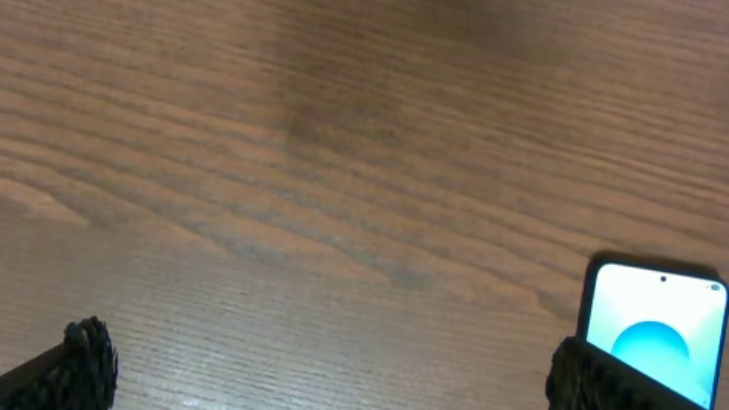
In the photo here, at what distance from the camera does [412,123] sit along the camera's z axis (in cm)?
27.1

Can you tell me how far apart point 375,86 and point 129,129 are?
13.3 centimetres

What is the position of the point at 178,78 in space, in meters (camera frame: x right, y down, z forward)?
(-0.099, -0.067, 0.257)

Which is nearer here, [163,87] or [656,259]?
[163,87]

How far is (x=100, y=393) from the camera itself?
0.298 feet

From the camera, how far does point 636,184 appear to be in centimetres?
28.4

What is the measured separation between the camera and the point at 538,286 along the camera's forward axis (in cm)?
27.8

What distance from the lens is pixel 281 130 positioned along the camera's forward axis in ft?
0.863

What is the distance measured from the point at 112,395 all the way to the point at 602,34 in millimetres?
293

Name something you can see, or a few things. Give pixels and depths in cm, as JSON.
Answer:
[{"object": "phone", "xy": [659, 338], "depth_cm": 27.6}]

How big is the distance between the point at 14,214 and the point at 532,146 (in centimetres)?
27.9

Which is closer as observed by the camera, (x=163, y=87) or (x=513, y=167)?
(x=163, y=87)

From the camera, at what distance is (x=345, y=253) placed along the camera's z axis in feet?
0.875

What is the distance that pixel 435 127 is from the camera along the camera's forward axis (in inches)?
10.72

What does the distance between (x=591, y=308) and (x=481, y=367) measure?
0.067 m

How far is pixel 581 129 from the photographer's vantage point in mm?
281

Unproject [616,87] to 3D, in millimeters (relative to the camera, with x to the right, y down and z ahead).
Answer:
(139, -65, 283)
